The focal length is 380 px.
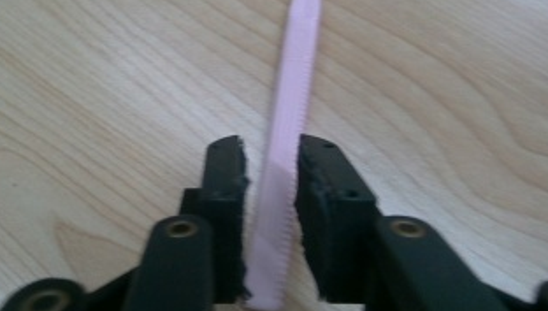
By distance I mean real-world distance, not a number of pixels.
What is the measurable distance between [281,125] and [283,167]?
0.075 feet

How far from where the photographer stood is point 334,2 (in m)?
0.157

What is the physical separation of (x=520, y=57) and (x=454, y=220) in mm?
70

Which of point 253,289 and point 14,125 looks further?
point 14,125

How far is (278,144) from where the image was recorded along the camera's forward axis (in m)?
0.134

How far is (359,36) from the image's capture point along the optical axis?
0.152 metres

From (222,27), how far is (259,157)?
0.191 feet

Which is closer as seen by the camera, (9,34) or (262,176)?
(262,176)

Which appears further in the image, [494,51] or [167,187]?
[494,51]

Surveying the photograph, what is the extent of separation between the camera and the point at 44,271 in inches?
4.66

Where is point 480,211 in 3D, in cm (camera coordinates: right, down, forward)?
(6.6, 1.8, 13.0)

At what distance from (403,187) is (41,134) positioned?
5.14 inches

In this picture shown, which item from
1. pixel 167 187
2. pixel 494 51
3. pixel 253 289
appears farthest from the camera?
pixel 494 51

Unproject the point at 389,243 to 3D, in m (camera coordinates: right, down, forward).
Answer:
(0.019, 0.015, 0.067)

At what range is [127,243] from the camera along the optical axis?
0.401 feet

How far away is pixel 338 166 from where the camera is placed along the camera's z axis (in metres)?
0.086

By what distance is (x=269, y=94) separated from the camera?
14.2cm

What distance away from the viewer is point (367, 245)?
2.95 inches

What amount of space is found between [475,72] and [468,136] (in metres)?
0.026

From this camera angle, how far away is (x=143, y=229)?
0.407 feet

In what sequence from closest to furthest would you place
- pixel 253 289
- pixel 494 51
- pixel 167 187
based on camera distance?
pixel 253 289 < pixel 167 187 < pixel 494 51

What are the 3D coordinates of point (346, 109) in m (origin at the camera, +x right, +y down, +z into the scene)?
(0.026, -0.017, 0.141)

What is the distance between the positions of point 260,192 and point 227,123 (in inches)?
1.45
